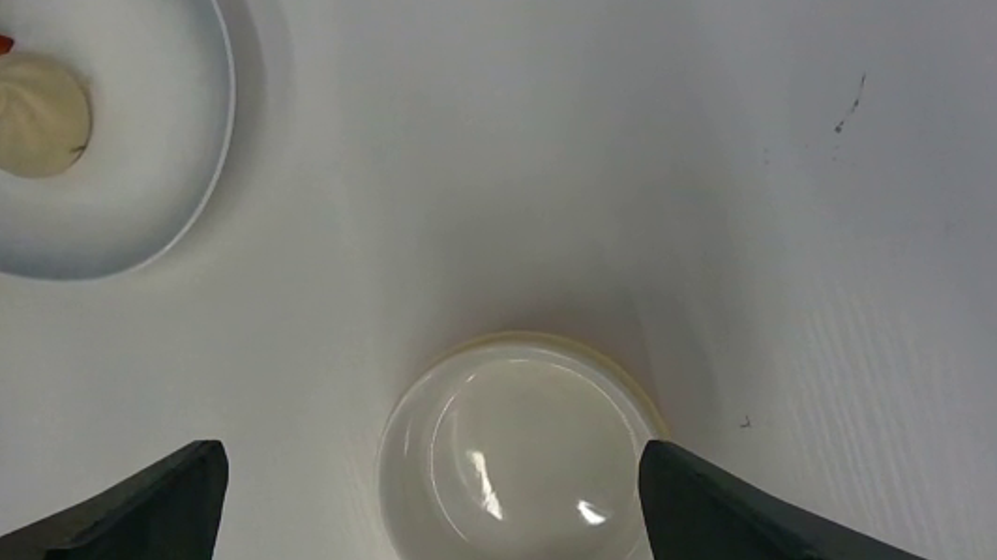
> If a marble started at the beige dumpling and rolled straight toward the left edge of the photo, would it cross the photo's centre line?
no
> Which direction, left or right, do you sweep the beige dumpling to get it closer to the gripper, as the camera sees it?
right
